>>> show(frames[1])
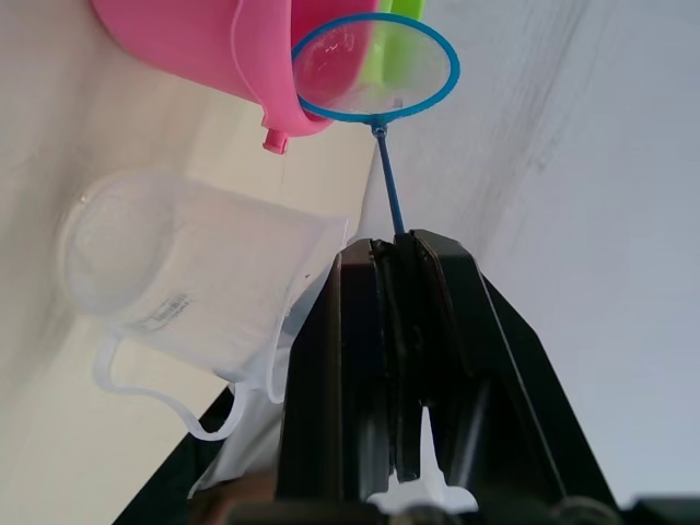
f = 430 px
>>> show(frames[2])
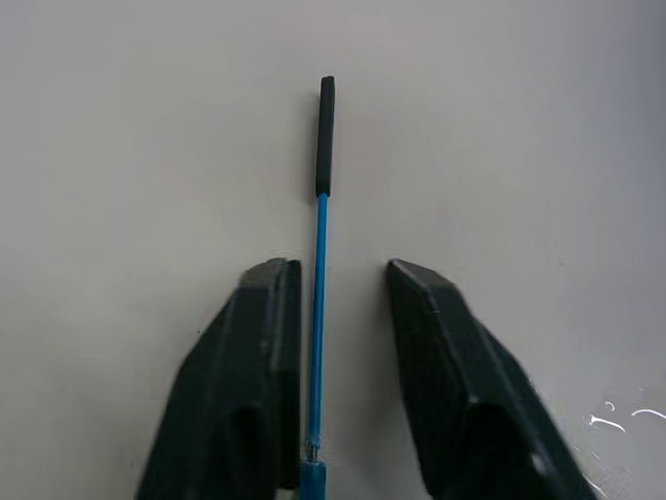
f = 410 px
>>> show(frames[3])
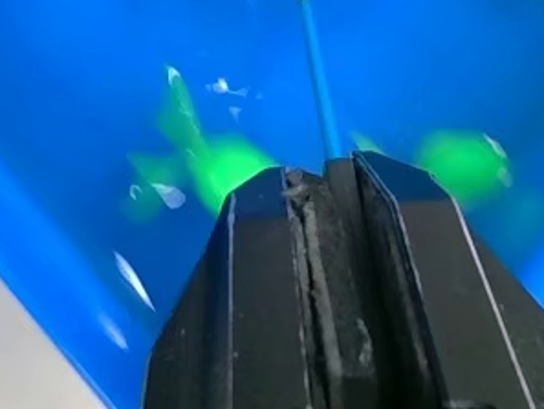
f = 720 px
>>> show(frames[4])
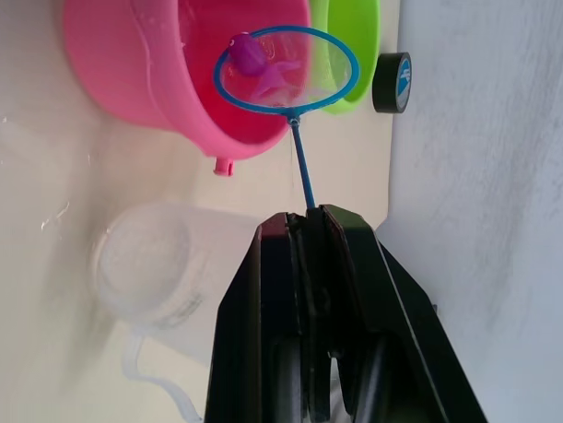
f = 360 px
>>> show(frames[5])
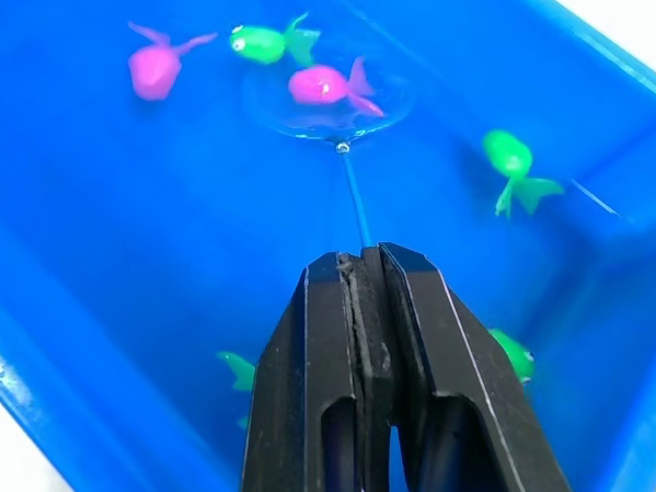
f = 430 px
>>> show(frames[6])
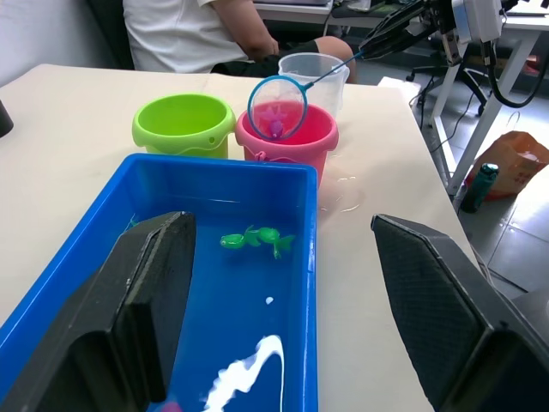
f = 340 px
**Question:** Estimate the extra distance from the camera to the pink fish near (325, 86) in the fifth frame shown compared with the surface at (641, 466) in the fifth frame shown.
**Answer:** Behind the surface at (641, 466) in the fifth frame shown, at a greater camera distance, sits the pink fish near (325, 86) in the fifth frame shown, by 9.1 cm.

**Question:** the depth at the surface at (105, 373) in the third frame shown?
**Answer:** From the look of it, the surface at (105, 373) in the third frame shown is 9.6 cm from the camera.

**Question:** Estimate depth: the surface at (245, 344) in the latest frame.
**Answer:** The estimated depth of the surface at (245, 344) in the latest frame from the camera is 26.2 cm.

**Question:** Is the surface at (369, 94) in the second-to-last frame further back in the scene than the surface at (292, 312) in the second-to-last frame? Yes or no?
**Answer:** yes

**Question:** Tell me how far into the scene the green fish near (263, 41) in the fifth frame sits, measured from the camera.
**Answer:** Looking through the camera, the green fish near (263, 41) in the fifth frame is about 18.6 cm away.

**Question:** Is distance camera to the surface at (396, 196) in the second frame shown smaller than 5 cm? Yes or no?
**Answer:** no

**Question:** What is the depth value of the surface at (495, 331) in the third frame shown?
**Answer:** The estimated depth of the surface at (495, 331) in the third frame shown from the camera is 6.2 cm.

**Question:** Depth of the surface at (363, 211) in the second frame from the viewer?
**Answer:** The distance from the camera to the surface at (363, 211) in the second frame comes out to 10.7 cm.

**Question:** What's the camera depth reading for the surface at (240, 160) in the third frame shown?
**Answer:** The depth of the surface at (240, 160) in the third frame shown is 16.3 cm.

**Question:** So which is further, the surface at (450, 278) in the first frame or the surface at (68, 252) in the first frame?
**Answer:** Of the surface at (450, 278) in the first frame and the surface at (68, 252) in the first frame, the one farther from the camera is the surface at (68, 252) in the first frame.

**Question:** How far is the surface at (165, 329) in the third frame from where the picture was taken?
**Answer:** Measured from the camera, the surface at (165, 329) in the third frame is 6.7 cm away.

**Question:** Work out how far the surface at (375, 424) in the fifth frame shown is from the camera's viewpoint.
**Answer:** The picture puts the surface at (375, 424) in the fifth frame shown at a depth of 6.2 cm.

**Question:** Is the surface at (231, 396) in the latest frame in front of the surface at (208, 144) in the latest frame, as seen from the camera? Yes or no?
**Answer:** yes

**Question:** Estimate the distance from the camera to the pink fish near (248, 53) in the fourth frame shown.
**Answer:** From where the picture was taken, the pink fish near (248, 53) in the fourth frame shown is about 17.1 cm away.

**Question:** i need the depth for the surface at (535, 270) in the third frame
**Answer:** Seen from the camera, the surface at (535, 270) in the third frame lies at a depth of 11.5 cm.

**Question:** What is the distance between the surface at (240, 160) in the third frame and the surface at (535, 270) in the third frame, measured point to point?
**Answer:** The 3D distance between the surface at (240, 160) in the third frame and the surface at (535, 270) in the third frame comes to 7.2 cm.

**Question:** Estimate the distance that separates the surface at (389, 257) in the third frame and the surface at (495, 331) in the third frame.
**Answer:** Going straight from the surface at (389, 257) in the third frame to the surface at (495, 331) in the third frame covers 1.3 cm.

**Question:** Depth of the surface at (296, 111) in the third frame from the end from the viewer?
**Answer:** From the lens, the surface at (296, 111) in the third frame from the end is about 16.2 cm away.

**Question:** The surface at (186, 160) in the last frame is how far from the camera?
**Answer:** The camera sees the surface at (186, 160) in the last frame at a depth of 34.6 cm.

